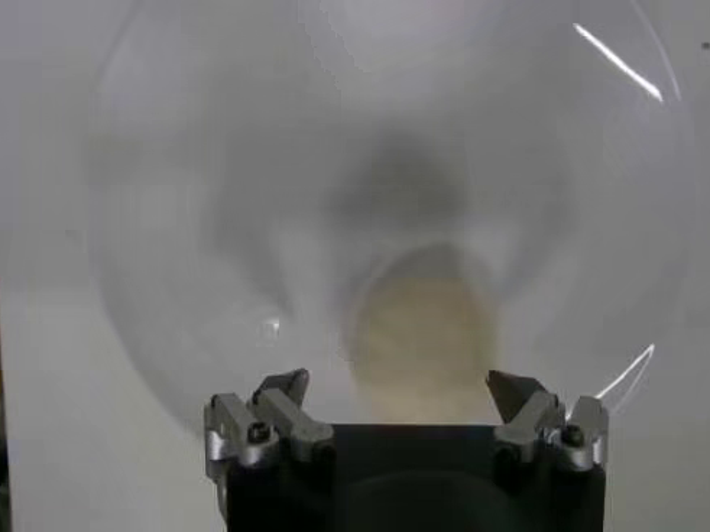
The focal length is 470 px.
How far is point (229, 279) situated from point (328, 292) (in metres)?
0.055

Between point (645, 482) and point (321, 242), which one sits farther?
point (645, 482)

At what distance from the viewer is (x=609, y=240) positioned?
0.871 ft

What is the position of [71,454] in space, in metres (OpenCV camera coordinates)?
(-0.161, 0.107, 0.274)

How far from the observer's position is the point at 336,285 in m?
0.268

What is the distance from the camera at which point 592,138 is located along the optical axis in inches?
10.15

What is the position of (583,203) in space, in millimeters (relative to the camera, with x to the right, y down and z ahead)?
(131, -36, 264)

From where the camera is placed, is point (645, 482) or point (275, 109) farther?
point (645, 482)

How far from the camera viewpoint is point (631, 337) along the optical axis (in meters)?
0.272

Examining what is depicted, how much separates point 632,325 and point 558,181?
0.318ft

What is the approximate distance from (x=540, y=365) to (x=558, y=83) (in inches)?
6.31

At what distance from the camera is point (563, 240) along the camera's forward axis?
0.876 feet

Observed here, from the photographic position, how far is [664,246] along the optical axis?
26.3 centimetres

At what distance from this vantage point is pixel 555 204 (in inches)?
10.42

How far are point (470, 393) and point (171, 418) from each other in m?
0.172

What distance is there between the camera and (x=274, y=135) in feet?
0.846

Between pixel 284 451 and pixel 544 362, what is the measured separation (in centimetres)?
18.2

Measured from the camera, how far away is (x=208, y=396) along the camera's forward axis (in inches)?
10.62

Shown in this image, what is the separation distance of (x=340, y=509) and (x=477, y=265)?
17.4 centimetres

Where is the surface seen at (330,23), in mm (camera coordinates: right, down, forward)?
(-13, -128, 250)

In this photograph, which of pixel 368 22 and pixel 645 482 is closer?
pixel 368 22
